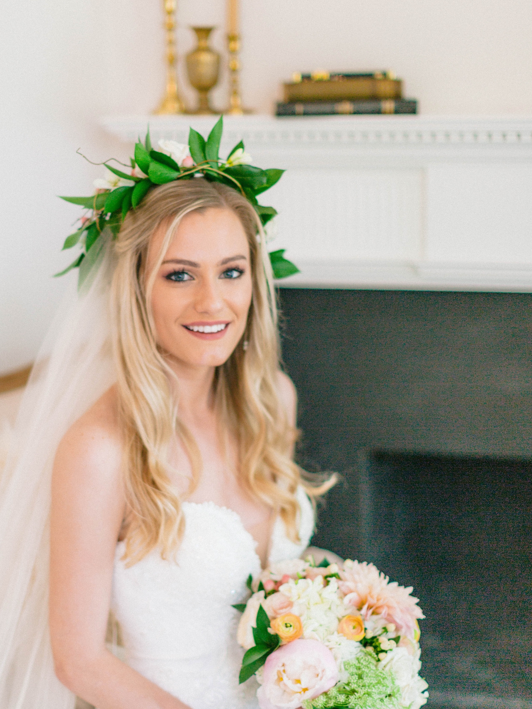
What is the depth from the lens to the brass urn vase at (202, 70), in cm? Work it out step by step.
Edge pixels: (202, 26), (202, 113)
True span parallel to the image plane: about 23.7 cm
Span in pixels = 113 - 26 = 87 px
Focal length: about 800 px
Distance from the camera = focal length * true span / span in pixels = 800 * 23.7 / 87 = 217.9 cm
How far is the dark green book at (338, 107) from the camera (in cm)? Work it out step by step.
Edge pixels: (276, 107), (417, 106)
True span parallel to the image plane: about 36.0 cm
Span in pixels = sqrt((417 - 276)^2 + (107 - 106)^2) = 141 px
Distance from the camera = focal length * true span / span in pixels = 800 * 36.0 / 141 = 204.3 cm
